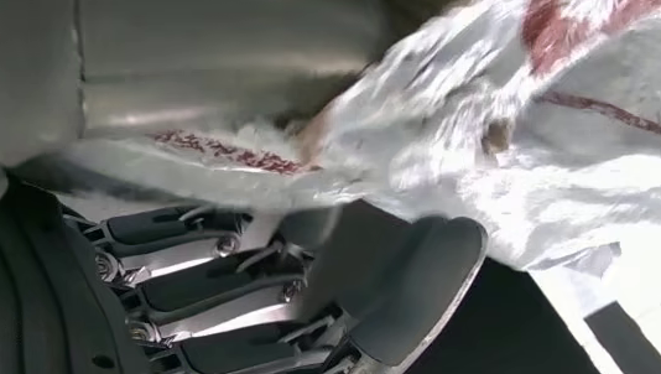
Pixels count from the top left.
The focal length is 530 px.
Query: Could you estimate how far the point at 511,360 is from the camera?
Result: Around 272 millimeters.
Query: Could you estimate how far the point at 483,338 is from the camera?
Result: Around 284 millimeters.
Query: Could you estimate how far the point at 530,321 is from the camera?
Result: Around 278 millimeters.
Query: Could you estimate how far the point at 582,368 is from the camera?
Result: Around 256 millimeters.
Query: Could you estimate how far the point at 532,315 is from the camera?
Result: Around 279 millimeters.
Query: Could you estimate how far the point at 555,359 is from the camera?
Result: Around 264 millimeters.
